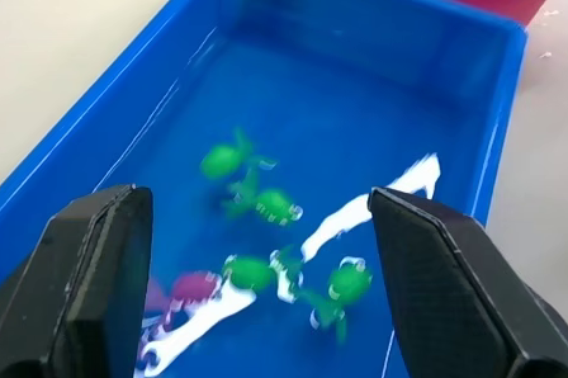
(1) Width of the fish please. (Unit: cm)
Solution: 1.5 centimetres
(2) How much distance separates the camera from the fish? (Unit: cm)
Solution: 23.0 centimetres
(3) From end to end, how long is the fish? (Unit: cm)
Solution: 2.2 centimetres
